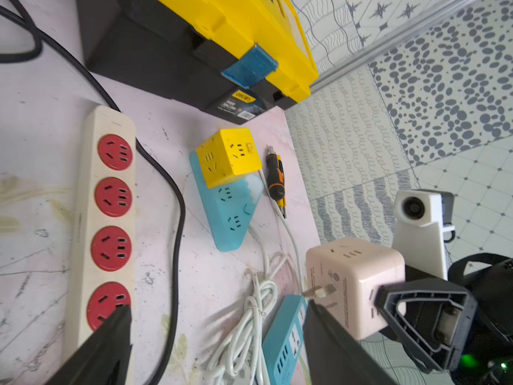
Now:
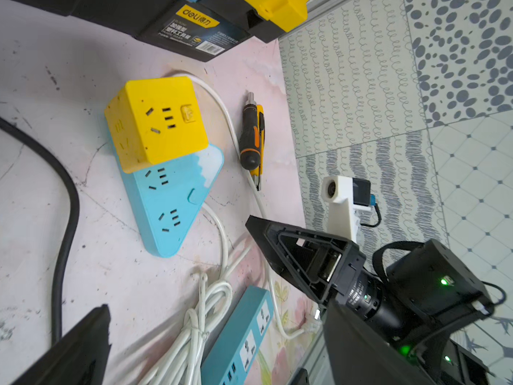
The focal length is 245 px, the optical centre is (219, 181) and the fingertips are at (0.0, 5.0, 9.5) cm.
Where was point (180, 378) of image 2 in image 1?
[249, 344]
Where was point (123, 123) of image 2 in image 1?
[213, 154]
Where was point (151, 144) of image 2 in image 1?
[234, 163]
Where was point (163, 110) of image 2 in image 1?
[237, 145]
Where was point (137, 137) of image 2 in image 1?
[225, 159]
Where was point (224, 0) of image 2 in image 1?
[262, 87]
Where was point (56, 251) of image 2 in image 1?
[173, 234]
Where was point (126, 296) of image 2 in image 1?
[207, 277]
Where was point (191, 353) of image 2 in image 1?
[255, 326]
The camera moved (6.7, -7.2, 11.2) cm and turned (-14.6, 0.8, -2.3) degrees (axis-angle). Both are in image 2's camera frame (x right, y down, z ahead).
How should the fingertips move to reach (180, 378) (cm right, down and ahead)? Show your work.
Match in image 1: (249, 344)
Lens distortion: small
Without the rotation = (249, 344) rotated by (14.6, -0.8, 2.3) degrees = (238, 266)
Shift in y = 266 - 378 = -112 px
Pixels from centre = 266 - 181 = 85 px
Depth = (focal length * move down - pixels from centre * move ahead) / shift = (245 * (-7.2) - 85 * 11.2) / (-112) = (-1764 - 952) / (-112) = -2716 / (-112) = 24.2 cm
Right of the camera ~ -3.8 cm
Down from the camera ~ 18.2 cm
From the fingertips = (right, down, depth) - fingertips = (-3.8, 18.2, 24.2) - (0.0, 5.0, 9.5) = (-3.8, 13.2, 14.7) cm
If I closed now, would that point be between the fingertips? no
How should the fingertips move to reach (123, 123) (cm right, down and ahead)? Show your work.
Match in image 1: (213, 154)
Lens distortion: small
Without the rotation = (213, 154) rotated by (14.6, -0.8, 2.3) degrees = (212, 87)
Shift in x = 212 - 123 = 89 px
Pixels from centre = 212 - 219 = -7 px
Depth = (focal length * move right - pixels from centre * move ahead) / shift = (245 * 6.7 - (-7) * 11.2) / 89 = (1641.5 - (-78.4)) / 89 = 1719.9 / 89 = 19.3 cm
Right of the camera ~ -7.5 cm
Down from the camera ~ -4.3 cm
From the fingertips = (right, down, depth) - fingertips = (-7.5, -4.3, 19.3) - (0.0, 5.0, 9.5) = (-7.5, -9.3, 9.8) cm
If I closed now, would that point be between the fingertips? no
